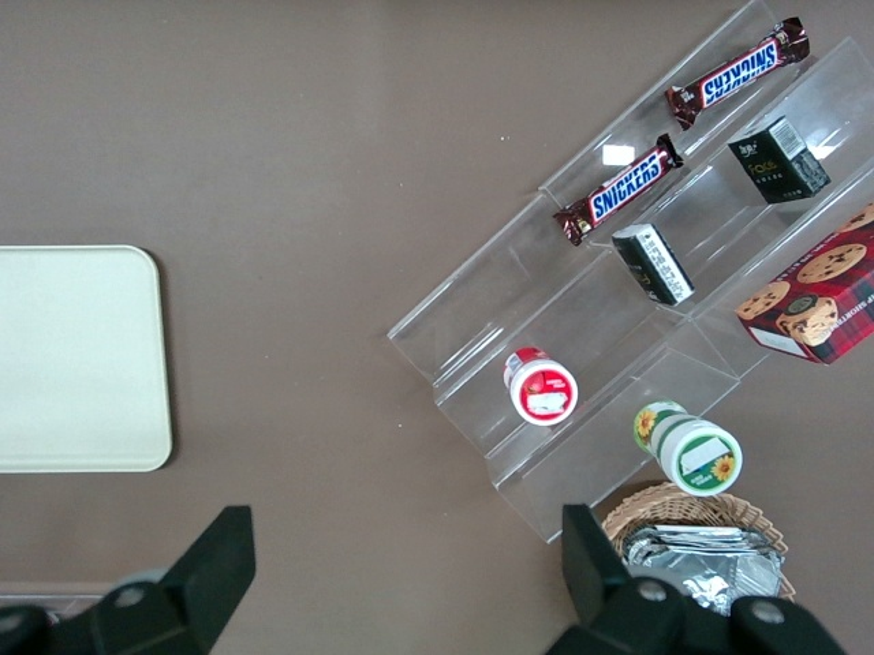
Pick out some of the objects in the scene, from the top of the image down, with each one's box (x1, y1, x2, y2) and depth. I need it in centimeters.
- clear acrylic organizer: [389, 1, 874, 540], 61.3 cm
- chocolate candy bar: [554, 134, 683, 246], 52.4 cm
- chocolate candy bar: [612, 224, 694, 306], 43.5 cm
- red white small jar: [504, 347, 579, 426], 41.0 cm
- white green-lidded bottle: [634, 401, 743, 497], 38.1 cm
- wicker basket: [604, 483, 796, 600], 62.3 cm

